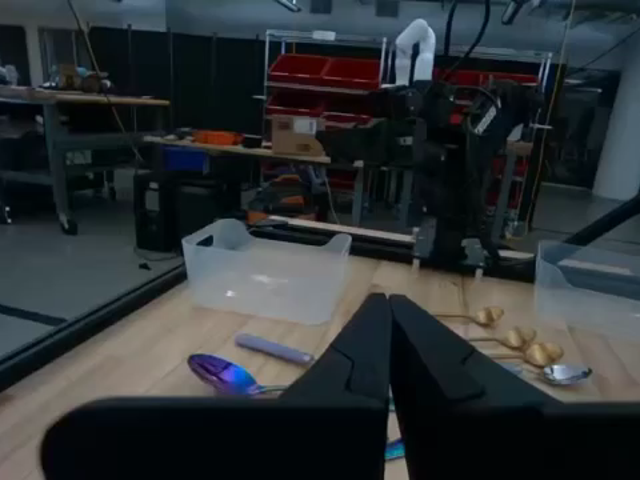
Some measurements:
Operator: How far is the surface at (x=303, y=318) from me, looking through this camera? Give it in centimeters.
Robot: ~52.7 centimeters
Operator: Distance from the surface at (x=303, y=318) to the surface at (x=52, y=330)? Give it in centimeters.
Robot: ~25.7 centimeters
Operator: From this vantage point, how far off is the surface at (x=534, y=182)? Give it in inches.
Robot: ~143.0 inches
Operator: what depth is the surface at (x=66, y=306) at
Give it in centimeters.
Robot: ~237.0 centimeters
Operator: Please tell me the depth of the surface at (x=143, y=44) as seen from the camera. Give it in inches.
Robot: ~187.0 inches
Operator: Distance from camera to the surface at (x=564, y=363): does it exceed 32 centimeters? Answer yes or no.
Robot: yes
